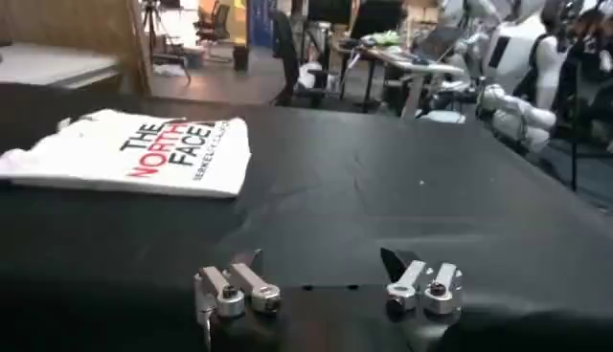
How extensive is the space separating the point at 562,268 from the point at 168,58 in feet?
17.692

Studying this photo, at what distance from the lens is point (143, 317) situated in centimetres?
25.6

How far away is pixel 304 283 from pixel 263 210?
12.4cm

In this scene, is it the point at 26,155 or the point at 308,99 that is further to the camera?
the point at 308,99

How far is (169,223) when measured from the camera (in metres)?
0.354

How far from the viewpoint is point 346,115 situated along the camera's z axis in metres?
0.770

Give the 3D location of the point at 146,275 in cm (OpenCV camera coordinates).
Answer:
(-14.9, 8.7, 28.5)

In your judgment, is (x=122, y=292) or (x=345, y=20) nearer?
(x=122, y=292)

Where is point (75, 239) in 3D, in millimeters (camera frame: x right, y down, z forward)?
(-240, 61, 318)

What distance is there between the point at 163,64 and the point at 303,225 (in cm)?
513.8

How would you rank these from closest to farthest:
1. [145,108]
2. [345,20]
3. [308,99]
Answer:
[145,108] < [308,99] < [345,20]

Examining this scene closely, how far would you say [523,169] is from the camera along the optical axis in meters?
0.574

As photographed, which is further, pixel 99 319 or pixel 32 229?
pixel 32 229

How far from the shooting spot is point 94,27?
1.383 metres

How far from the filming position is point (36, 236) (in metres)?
0.316

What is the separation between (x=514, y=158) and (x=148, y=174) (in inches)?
26.01

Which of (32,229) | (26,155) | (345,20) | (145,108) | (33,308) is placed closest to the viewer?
(33,308)

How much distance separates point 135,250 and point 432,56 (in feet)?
6.756

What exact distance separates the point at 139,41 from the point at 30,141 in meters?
0.803

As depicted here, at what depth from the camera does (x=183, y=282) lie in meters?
0.281

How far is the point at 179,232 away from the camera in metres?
0.340

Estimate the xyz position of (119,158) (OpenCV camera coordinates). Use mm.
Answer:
(-268, -31, 438)

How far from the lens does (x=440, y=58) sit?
187.4 cm
